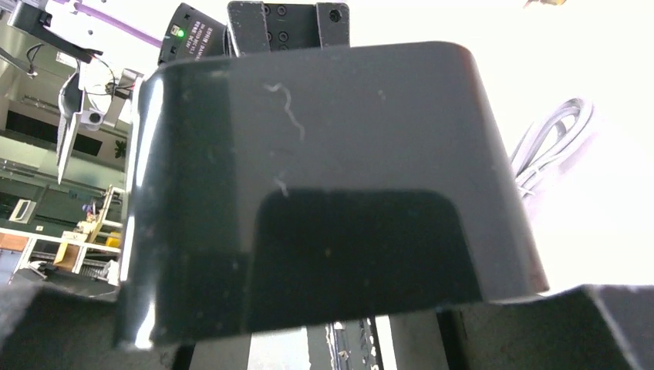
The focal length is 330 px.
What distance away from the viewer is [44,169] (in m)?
3.543

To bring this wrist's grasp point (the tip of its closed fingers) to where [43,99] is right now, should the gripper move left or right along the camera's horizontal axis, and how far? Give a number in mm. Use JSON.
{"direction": "left", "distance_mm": 2896}

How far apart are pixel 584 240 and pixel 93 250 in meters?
4.045

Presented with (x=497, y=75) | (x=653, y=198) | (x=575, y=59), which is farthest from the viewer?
(x=497, y=75)

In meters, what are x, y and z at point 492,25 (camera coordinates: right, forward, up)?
(0.193, 0.382, 0.185)

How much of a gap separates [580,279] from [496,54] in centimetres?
24.6

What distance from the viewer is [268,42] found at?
185 mm

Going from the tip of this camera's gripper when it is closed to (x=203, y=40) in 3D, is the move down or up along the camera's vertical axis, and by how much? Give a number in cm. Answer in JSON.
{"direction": "up", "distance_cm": 13.2}

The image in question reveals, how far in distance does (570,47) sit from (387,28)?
0.297 metres

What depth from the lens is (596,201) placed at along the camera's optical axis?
0.254m

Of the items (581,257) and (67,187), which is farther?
(67,187)

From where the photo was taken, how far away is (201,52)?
0.262 metres

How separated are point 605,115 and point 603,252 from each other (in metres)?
0.112

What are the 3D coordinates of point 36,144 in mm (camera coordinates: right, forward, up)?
(-3060, 3502, 442)

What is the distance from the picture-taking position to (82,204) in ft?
12.184

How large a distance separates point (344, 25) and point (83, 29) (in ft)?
0.963

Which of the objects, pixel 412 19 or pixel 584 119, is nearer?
pixel 584 119

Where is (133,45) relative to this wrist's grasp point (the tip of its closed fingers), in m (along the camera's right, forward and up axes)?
(-0.198, 0.193, 0.163)

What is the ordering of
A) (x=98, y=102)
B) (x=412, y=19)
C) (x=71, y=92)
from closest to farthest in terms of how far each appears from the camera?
1. (x=412, y=19)
2. (x=71, y=92)
3. (x=98, y=102)

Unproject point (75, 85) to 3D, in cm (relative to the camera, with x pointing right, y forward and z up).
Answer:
(-53.8, 71.3, 21.7)

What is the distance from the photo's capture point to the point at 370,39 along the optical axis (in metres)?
0.573

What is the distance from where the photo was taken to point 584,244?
0.252 m

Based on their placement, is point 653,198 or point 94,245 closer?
point 653,198

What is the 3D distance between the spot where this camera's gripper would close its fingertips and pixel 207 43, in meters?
0.194

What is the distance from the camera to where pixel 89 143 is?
12.031 feet

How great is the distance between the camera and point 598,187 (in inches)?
10.09

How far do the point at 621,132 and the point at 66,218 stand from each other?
457.6cm
